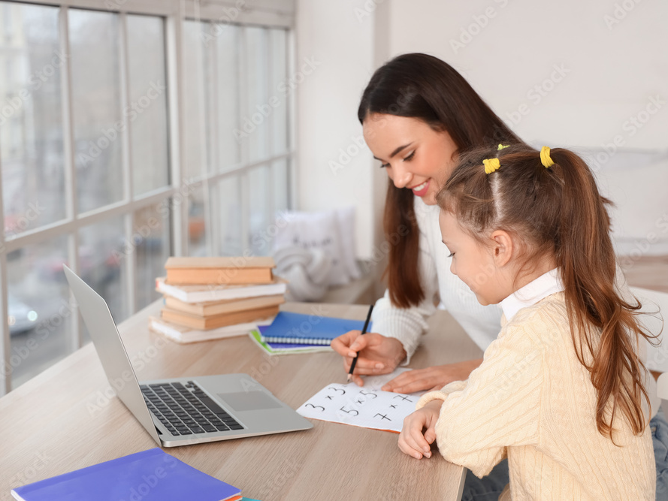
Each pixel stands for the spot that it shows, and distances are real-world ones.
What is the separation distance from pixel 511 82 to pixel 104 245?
7.62 ft

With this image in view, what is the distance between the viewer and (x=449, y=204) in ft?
3.44

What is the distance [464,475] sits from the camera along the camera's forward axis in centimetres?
97

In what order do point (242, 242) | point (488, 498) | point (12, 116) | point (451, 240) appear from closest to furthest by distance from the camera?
point (451, 240) → point (488, 498) → point (12, 116) → point (242, 242)

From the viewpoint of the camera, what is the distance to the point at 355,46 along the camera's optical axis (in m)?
3.38

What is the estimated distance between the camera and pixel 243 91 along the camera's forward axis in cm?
297

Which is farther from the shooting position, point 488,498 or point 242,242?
point 242,242

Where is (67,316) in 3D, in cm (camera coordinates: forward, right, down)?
(187, -74, 18)

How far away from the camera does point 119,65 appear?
6.64ft

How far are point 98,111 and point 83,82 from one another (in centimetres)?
10

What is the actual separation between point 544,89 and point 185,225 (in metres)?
2.03

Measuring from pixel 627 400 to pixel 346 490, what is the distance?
405 mm

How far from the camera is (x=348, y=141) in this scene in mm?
3512

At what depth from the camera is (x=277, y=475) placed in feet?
3.05

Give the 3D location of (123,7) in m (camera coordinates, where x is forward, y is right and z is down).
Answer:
(1.95, -0.61, -0.70)

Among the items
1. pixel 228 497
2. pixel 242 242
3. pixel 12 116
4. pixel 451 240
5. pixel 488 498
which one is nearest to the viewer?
pixel 228 497

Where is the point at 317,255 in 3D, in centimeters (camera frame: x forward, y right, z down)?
(311, -8, 2)

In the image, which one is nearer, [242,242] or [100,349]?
[100,349]

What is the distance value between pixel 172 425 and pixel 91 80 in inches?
47.8

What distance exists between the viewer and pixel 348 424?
1090 mm

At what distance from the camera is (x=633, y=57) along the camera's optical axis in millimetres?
3253

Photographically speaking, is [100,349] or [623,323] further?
[100,349]

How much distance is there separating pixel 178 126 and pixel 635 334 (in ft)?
5.69
